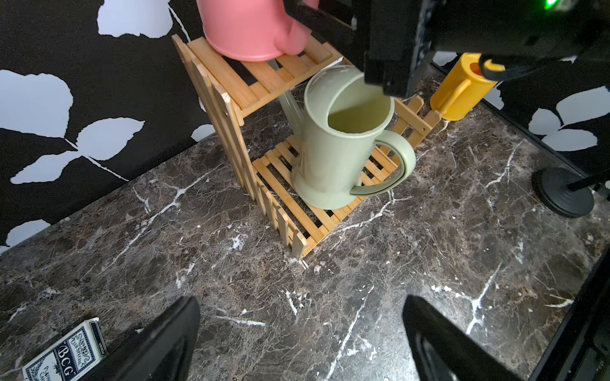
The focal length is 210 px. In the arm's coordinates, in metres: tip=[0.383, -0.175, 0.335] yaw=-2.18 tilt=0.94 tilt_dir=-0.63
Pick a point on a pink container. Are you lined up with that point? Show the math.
Pink container: at (251, 30)
Where the gripper would land if lowered straight down: (294, 302)
Offset right in the image ~ -0.038 m
Offset up in the image ~ 0.182 m
Image right, in the arm's axes = (cos(yaw), sin(yaw)) = (cos(-2.18), sin(-2.18)) = (-0.572, -0.820)
Image up, in the arm's axes = (-sin(yaw), cos(yaw)) = (0.820, -0.572)
Move = offset right * image right + offset up * image up = -0.038 * (-0.572, -0.820) + 0.182 * (0.820, -0.572) = (0.171, -0.073) m
Goal = tip + move = (0.383, -0.175) + (0.171, -0.073) = (0.554, -0.248) m
Distance to move = sqrt(0.171**2 + (-0.073)**2) = 0.186 m
Lined up (within 0.02 m)? 0.186 >= 0.02, so no
